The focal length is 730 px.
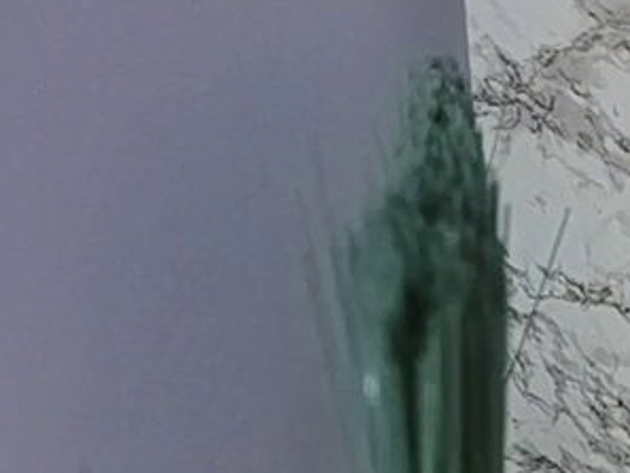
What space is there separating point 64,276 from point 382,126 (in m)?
0.29

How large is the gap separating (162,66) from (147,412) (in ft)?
0.93

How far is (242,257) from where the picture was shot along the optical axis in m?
0.60

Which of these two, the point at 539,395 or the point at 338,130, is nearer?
the point at 539,395

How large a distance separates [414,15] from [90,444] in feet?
1.49

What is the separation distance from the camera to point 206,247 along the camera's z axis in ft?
1.93

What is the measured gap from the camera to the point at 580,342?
46.9 cm

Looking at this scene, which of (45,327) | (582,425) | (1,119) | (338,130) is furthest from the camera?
(338,130)

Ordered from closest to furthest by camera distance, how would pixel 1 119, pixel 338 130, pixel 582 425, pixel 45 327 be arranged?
1. pixel 582 425
2. pixel 1 119
3. pixel 45 327
4. pixel 338 130

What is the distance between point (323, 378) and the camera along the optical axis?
0.64m

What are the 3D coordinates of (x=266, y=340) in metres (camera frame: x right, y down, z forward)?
(-0.042, 0.088, 0.620)

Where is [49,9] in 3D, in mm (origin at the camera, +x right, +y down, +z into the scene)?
(-202, -171, 513)

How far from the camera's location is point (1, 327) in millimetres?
550

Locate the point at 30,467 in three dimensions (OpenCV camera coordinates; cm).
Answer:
(-24.8, 19.3, 57.7)

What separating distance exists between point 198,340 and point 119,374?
72 mm

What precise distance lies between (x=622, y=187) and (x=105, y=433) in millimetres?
453

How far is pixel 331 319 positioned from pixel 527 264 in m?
0.19

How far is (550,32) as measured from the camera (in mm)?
440

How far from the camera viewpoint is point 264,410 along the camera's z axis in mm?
633

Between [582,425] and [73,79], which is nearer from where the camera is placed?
[582,425]

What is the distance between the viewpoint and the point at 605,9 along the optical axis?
381 mm

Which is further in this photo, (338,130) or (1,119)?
(338,130)

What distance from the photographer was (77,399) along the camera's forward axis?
22.84 inches
